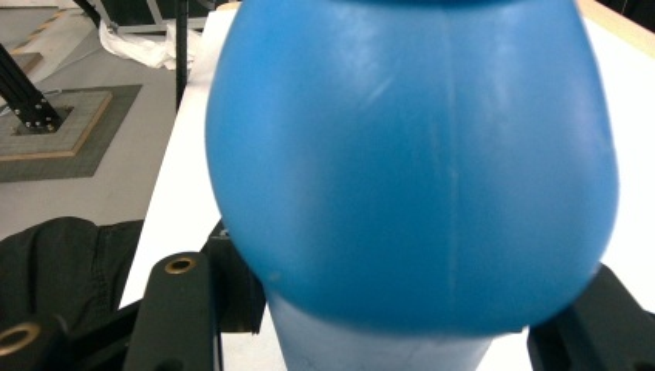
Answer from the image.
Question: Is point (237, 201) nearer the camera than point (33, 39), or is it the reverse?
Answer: Point (237, 201).

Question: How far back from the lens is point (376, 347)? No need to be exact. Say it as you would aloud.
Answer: Six centimetres.

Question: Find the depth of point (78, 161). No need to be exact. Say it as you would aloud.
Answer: One hundred twenty-three centimetres.

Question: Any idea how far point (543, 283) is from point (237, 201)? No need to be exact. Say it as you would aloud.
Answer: Six centimetres.

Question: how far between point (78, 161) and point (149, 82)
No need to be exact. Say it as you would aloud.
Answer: Fifty-three centimetres.

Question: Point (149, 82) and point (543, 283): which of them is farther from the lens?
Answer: Point (149, 82).

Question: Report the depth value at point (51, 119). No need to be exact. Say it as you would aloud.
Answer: One hundred thirty-one centimetres.

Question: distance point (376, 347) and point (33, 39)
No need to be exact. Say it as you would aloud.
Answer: Two hundred sixty-five centimetres.

